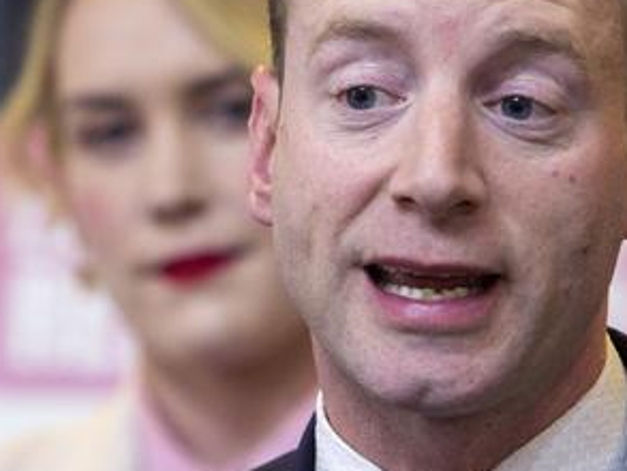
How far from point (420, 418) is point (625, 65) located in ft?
0.86

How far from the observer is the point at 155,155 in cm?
474

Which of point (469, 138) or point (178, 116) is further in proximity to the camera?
point (178, 116)

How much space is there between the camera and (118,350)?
5932 millimetres

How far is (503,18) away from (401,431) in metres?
0.29

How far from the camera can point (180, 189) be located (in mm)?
4695

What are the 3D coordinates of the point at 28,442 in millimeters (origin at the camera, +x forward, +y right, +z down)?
(5345, -321, 233)

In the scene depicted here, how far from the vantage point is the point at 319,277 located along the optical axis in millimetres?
3009

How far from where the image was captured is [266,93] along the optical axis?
3.26m

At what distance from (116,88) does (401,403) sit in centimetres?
191

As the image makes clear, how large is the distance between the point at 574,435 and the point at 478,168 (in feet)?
0.78

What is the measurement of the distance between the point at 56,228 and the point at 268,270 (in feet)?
2.83

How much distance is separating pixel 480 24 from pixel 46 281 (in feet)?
10.0

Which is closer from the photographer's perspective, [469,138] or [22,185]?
[469,138]

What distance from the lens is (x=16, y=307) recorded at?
599cm

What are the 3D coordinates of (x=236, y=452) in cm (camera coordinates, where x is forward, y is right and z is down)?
(478, -8, 22)

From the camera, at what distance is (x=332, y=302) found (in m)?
2.99

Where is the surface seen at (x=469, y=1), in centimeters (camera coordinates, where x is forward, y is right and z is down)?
(296, 10, -15)

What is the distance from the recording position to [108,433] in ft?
16.6

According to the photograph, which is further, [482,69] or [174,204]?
[174,204]

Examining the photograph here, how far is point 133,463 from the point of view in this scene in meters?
4.95
